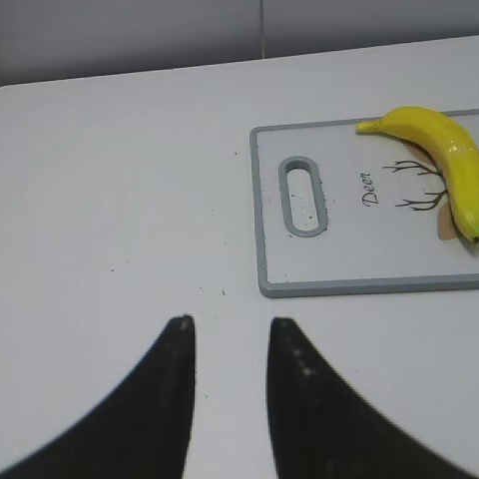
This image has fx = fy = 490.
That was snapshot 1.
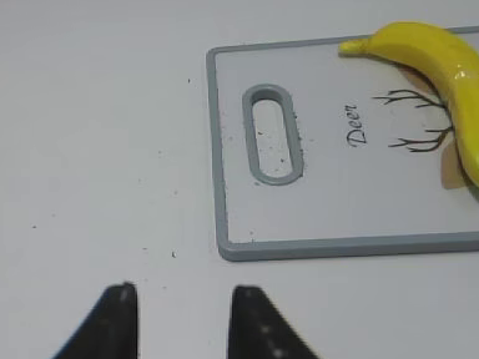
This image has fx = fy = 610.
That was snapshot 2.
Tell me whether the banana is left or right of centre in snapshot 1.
Right.
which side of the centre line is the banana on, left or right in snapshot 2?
Right.
